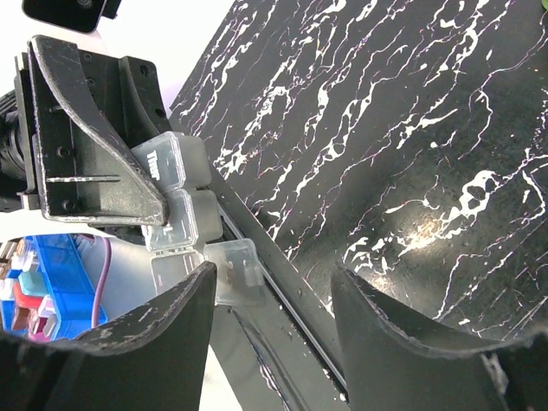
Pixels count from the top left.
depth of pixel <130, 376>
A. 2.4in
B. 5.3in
A. 2.4in
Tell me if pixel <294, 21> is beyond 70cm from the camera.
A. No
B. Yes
A. No
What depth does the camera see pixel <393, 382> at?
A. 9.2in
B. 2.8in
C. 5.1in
B. 2.8in
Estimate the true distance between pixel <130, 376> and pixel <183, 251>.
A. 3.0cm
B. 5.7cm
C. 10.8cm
C. 10.8cm
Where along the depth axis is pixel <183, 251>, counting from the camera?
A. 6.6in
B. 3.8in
A. 6.6in
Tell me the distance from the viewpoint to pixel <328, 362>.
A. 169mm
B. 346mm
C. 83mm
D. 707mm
B. 346mm
